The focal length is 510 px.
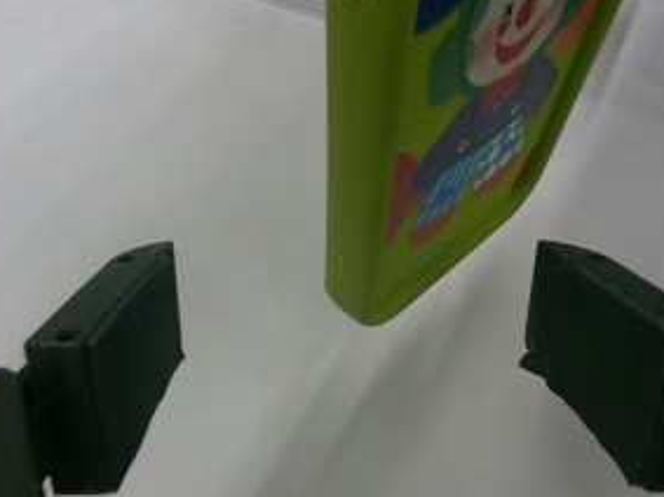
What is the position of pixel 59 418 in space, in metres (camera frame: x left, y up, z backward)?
(0.036, -0.022, -0.066)

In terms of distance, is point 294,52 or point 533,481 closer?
point 533,481

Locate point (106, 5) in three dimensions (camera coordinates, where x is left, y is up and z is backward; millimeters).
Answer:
(129, 139, -283)

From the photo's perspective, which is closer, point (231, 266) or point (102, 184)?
point (231, 266)

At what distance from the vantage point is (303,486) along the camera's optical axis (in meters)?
0.15

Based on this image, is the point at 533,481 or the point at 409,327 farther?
the point at 409,327

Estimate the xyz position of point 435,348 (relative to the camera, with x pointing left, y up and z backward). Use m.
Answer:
(-0.035, -0.034, -0.176)

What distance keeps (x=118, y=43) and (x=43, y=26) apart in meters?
0.05

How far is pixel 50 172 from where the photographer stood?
21.7 centimetres

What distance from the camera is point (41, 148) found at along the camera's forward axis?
0.737ft

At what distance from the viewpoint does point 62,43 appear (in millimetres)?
265

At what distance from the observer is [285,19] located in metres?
0.28

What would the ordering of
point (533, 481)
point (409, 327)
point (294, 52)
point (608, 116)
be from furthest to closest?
1. point (294, 52)
2. point (608, 116)
3. point (409, 327)
4. point (533, 481)

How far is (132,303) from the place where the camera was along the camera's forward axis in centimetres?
7.7

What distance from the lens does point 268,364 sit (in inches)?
6.80

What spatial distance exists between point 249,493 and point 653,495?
11.7 centimetres

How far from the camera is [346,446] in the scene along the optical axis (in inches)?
6.27

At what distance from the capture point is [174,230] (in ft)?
0.66

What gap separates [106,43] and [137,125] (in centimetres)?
6.9

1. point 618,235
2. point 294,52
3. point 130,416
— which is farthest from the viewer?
point 294,52

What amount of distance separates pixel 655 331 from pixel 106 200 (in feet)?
0.65

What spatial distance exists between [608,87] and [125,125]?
0.751ft

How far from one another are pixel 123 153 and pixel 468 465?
18.5 centimetres
